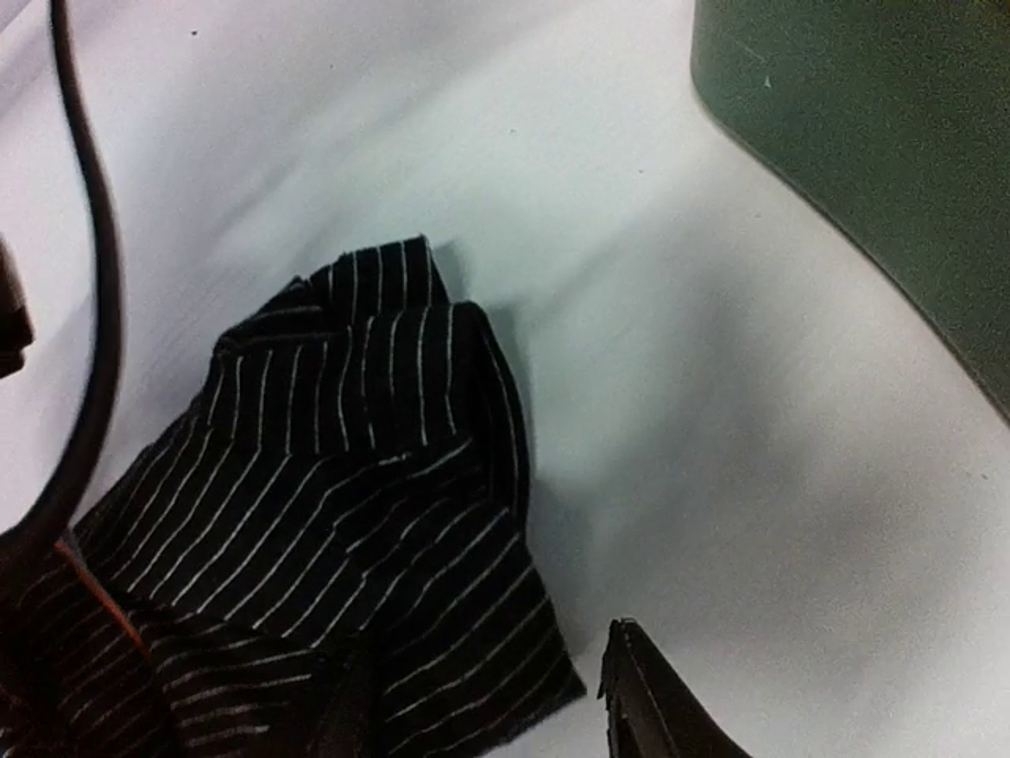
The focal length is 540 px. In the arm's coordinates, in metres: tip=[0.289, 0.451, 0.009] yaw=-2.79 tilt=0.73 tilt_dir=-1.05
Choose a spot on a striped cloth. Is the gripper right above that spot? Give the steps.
Striped cloth: pixel (332, 498)
Going straight down, the gripper lands at: (492, 653)
Offset right in the picture ≈ -0.033 m
Offset up in the picture ≈ 0.030 m
Picture right, in the arm's axes = (cos(yaw), sin(yaw)) = (cos(-2.79), sin(-2.79)) = (-0.939, -0.344)
Picture up, in the arm's axes = (-sin(yaw), cos(yaw)) = (0.344, -0.939)
Move = offset right · picture right + offset up · picture up = -0.033 · (-0.939, -0.344) + 0.030 · (0.344, -0.939) = (0.041, -0.017) m
Target = tip + move = (0.289, 0.451) + (0.041, -0.017) = (0.330, 0.434) m
Distance to move = √(0.041² + (-0.017)²) = 0.044 m
Lined up (within 0.02 m)? 0.044 ≥ 0.02, so no
